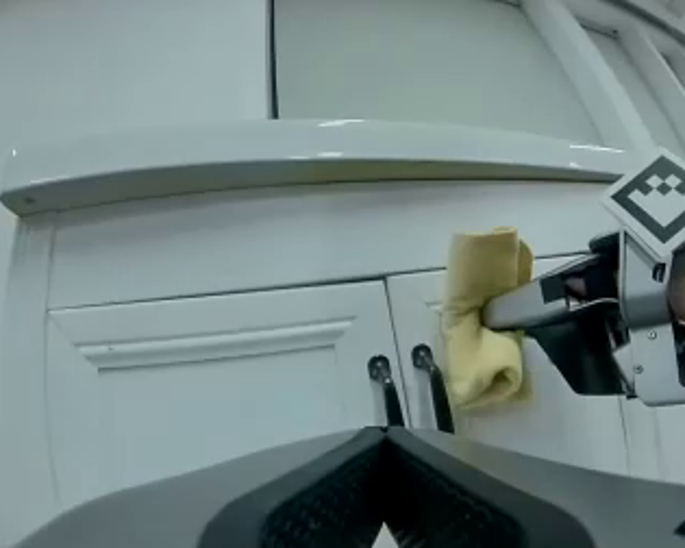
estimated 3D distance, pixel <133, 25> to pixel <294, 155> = 138.1 cm
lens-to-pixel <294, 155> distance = 26.5 cm
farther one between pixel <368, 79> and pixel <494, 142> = pixel <368, 79>
